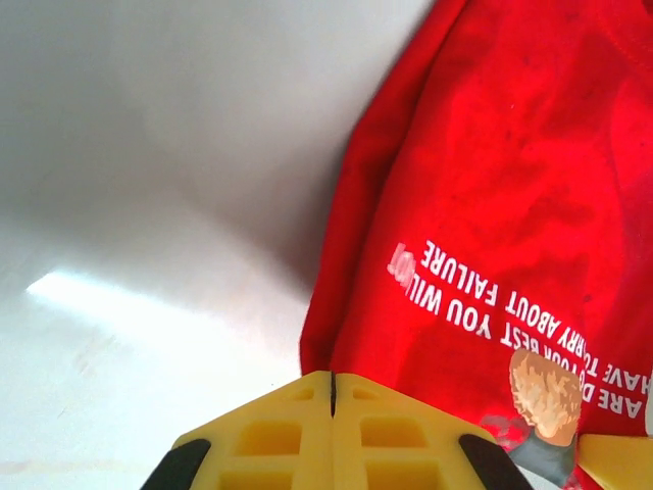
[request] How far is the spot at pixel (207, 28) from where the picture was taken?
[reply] 0.094 meters
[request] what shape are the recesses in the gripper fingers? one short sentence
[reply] They're roughly rectangular with rounded corners.
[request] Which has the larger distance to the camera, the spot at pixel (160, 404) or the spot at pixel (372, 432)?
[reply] the spot at pixel (160, 404)
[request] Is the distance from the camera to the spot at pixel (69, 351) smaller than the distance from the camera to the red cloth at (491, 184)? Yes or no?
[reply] yes
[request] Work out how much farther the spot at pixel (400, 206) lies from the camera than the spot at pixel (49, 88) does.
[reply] 0.040 meters
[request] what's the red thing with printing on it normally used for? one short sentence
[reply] It looks like a garment, so it's normally used for wearing.
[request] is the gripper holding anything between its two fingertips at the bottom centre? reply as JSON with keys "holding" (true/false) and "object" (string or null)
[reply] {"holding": false, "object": null}
